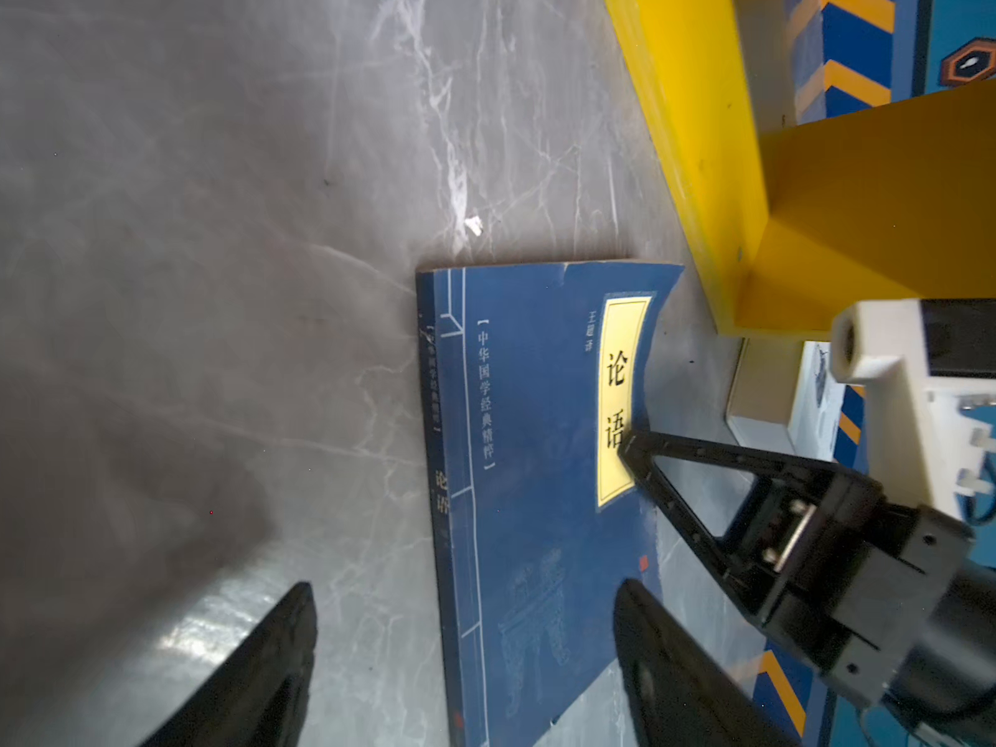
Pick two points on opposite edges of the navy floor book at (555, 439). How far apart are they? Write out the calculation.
Actual span ~ 19.6 cm
Edge pixels: (548, 264), (566, 708)
Span in pixels = sqrt((566 - 548)**2 + (708 - 264)**2) = 444 px
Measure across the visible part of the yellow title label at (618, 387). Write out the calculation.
Actual span ~ 9.4 cm
Edge pixels: (608, 502), (627, 297)
Span in pixels = sqrt((627 - 608)**2 + (502 - 297)**2) = 206 px
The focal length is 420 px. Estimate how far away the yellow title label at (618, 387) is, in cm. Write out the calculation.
Distance from the camera = focal length * actual span / span in pixels = 420 * 9.4 / 206 = 19.2 cm
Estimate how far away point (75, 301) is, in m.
0.079
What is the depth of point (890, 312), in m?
0.171
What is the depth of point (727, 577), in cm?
16.6
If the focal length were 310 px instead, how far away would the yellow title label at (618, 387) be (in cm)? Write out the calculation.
Distance from the camera = focal length * actual span / span in pixels = 310 * 9.4 / 206 = 14.1 cm
